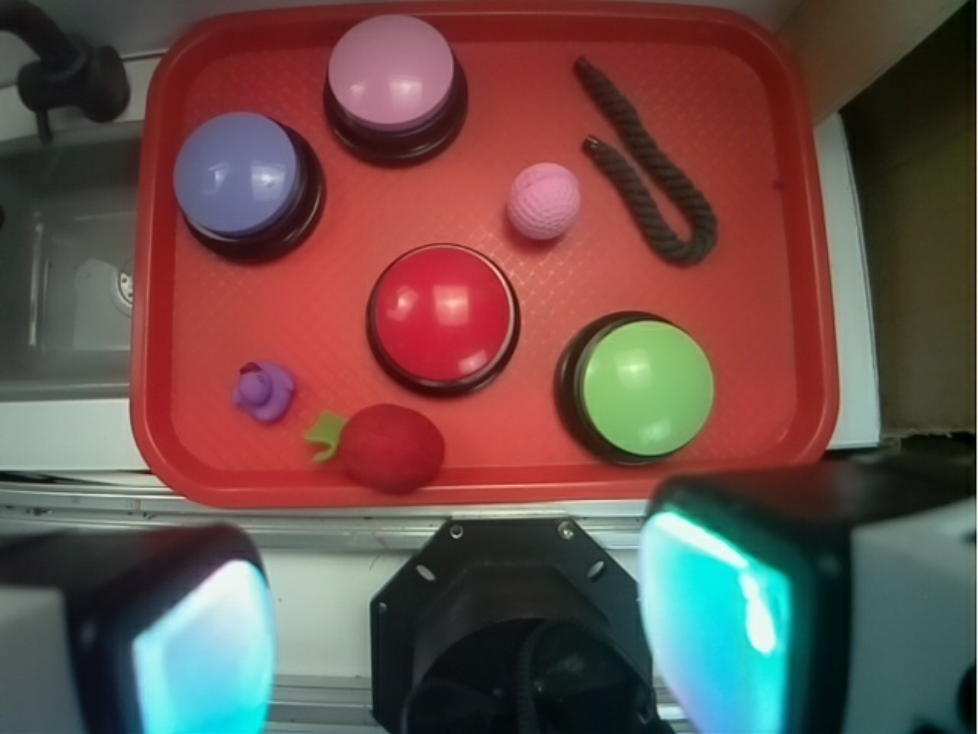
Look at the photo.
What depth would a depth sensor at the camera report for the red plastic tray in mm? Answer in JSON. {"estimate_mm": 303}
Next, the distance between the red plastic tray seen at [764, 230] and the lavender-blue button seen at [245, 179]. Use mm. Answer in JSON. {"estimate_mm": 308}
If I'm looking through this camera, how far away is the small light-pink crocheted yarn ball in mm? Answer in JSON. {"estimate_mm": 262}
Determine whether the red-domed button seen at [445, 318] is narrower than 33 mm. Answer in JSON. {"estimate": false}
